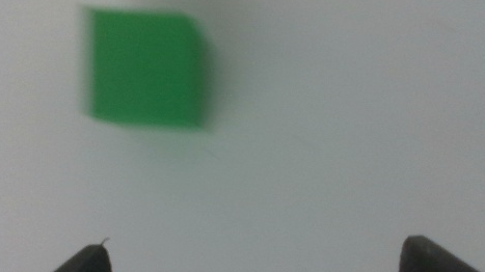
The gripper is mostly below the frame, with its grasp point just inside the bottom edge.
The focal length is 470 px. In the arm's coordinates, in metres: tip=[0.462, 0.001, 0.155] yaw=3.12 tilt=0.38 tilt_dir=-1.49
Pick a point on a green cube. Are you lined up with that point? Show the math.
Green cube: at (149, 68)
Spot straight below the gripper: (263, 208)
Gap right in the image ~ -0.046 m
Gap up in the image ~ 0.070 m
Image right, in the arm's axes = (cos(yaw), sin(yaw)) = (cos(3.12), sin(3.12)) = (-1.000, 0.022)
Image up, in the arm's axes = (-sin(yaw), cos(yaw)) = (-0.022, -1.000)
Move = gap right * image right + gap up * image up = -0.046 * (-1.000, 0.022) + 0.070 * (-0.022, -1.000) = (0.044, -0.071) m
Goal = tip + move = (0.462, 0.001) + (0.044, -0.071) = (0.506, -0.070) m
Length of the move = sqrt(0.044**2 + (-0.071)**2) = 0.084 m
Lined up (within 0.02 m)? 0.084 >= 0.02, so no
